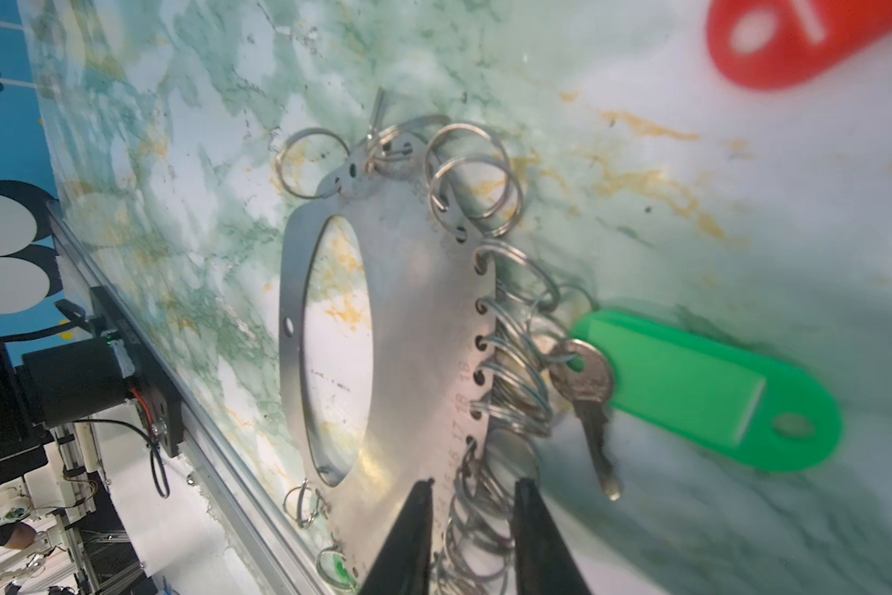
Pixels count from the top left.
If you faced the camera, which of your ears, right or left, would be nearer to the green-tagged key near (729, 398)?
left
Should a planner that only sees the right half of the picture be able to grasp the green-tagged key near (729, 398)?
yes
